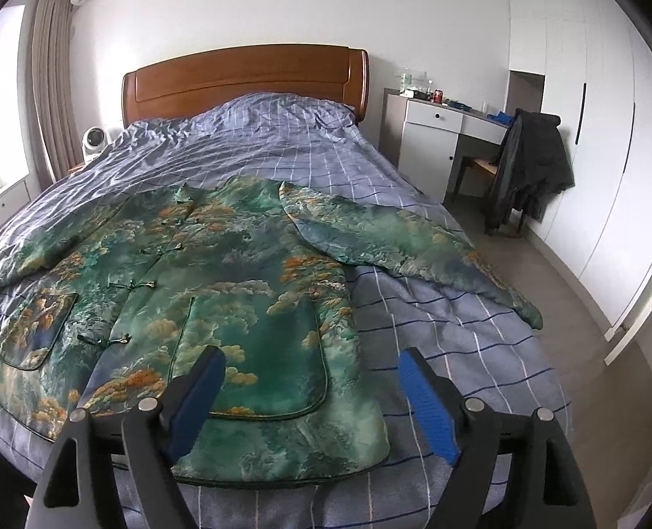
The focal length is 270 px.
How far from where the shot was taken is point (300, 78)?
4.874 ft

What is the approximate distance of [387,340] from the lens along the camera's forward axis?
279mm

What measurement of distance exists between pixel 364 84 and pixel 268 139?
959 mm

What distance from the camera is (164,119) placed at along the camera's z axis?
1370mm

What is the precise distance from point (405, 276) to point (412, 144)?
1460 mm

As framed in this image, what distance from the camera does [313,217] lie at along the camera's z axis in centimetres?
44.9

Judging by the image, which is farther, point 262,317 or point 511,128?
point 511,128

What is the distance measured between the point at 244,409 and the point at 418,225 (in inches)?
14.80

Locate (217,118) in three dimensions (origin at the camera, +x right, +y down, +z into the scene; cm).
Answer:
(-61.7, -86.0, 131.2)

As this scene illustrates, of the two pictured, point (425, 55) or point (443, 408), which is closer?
point (443, 408)

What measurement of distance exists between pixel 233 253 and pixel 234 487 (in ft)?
0.989

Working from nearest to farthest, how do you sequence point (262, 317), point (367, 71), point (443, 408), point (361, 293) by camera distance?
point (443, 408), point (262, 317), point (361, 293), point (367, 71)

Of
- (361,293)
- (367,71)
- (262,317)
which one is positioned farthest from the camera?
(367,71)

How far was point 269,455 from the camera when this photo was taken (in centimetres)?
14.8

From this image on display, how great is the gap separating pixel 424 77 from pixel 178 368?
2256 mm

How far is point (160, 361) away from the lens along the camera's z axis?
19.5cm

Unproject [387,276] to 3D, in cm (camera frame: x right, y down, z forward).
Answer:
(8.5, 1.6, 36.7)

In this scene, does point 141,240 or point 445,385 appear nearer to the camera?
point 445,385

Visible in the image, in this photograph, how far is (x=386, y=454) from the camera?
15.3cm

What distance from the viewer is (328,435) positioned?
0.549 ft

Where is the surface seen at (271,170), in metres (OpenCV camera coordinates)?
(-0.151, -0.269, 0.722)

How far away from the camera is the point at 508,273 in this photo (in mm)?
1290

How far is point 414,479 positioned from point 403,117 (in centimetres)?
174.4
